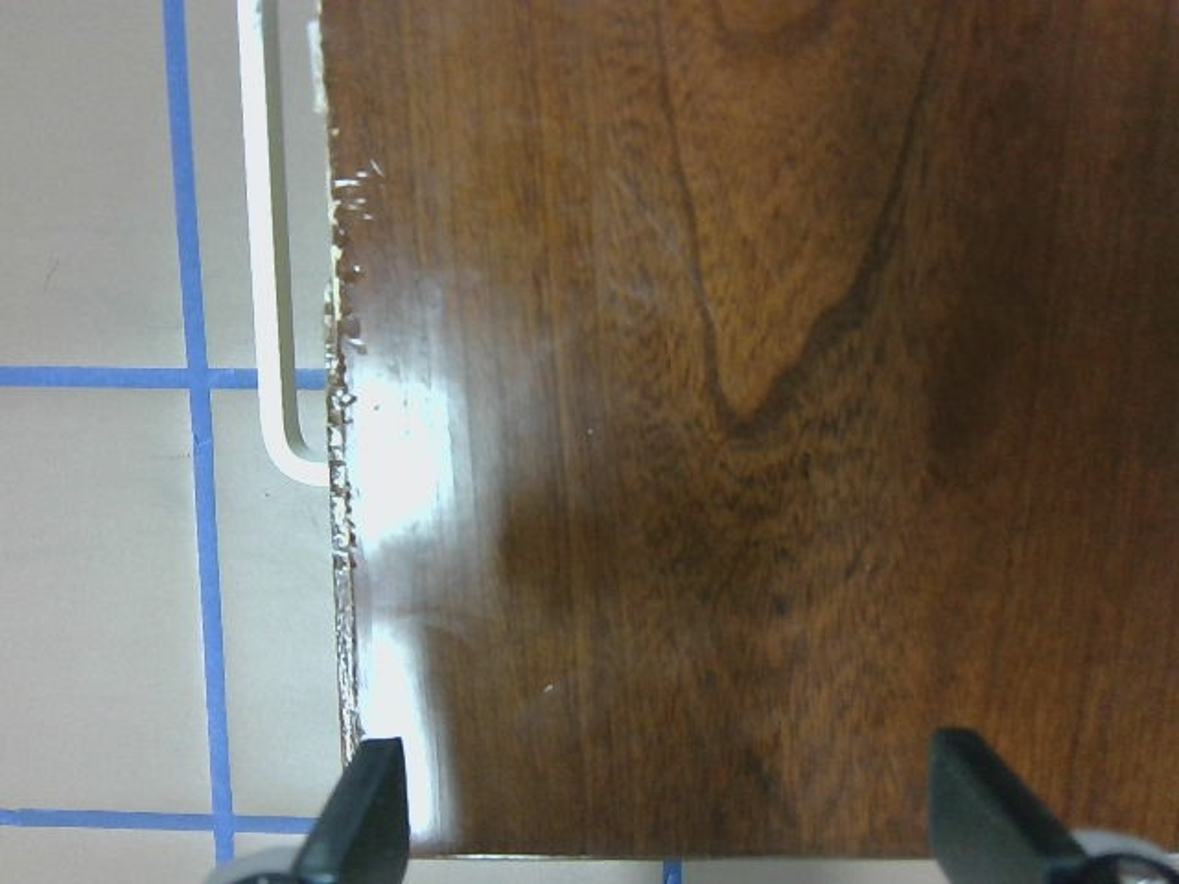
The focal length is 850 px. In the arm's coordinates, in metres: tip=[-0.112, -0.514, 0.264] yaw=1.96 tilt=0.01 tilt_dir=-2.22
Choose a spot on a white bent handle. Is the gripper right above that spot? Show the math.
White bent handle: at (288, 452)
Spot straight below the gripper: (646, 645)
Offset right in the image ≈ -0.109 m
Offset up in the image ≈ 0.046 m
Image right, in the arm's axes = (cos(yaw), sin(yaw)) = (cos(1.96), sin(1.96)) = (-0.379, 0.925)
Image up, in the arm's axes = (-sin(yaw), cos(yaw)) = (-0.925, -0.379)
Move = offset right × image right + offset up × image up = -0.109 × (-0.379, 0.925) + 0.046 × (-0.925, -0.379) = (-0.001, -0.118) m
Target = tip + move = (-0.112, -0.514) + (-0.001, -0.118) = (-0.113, -0.632) m
Distance to move = √((-0.001)² + (-0.118)²) = 0.118 m
Lined up (within 0.02 m)? 0.118 ≥ 0.02, so no
